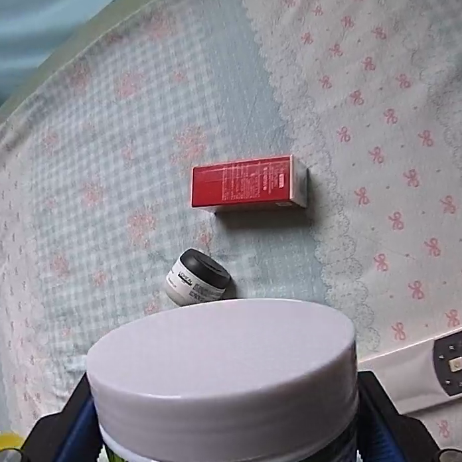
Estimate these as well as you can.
Camera depth of the red box seen at (257,183) relative to the white-lidded green jar: farther.
The white-lidded green jar is the target; the vertical direction the red box seen at (257,183) needs to travel in the image is down.
